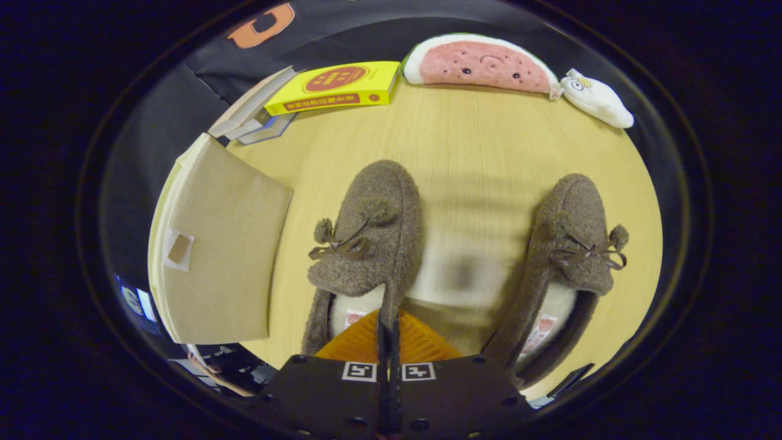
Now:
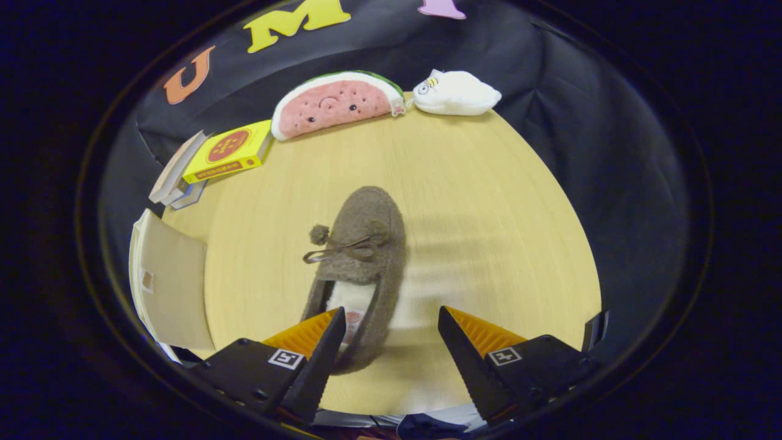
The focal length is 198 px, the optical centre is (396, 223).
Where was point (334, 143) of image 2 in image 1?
[495, 105]
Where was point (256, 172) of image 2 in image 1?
[380, 111]
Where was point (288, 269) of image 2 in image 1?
[453, 254]
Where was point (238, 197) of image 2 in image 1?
[355, 137]
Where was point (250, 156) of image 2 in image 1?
[376, 90]
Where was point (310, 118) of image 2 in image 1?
[466, 69]
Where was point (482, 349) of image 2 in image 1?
on the gripper
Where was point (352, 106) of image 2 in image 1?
[515, 74]
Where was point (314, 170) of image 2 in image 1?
[482, 129]
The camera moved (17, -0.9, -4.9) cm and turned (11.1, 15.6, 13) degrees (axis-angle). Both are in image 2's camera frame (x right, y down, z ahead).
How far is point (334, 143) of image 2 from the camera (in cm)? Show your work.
In image 1: (495, 105)
Lens distortion: too large to triangulate
Depth ≈ 36.0 cm
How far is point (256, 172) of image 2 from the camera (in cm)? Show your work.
In image 1: (380, 111)
Lens distortion: too large to triangulate
Depth ≈ 33.6 cm
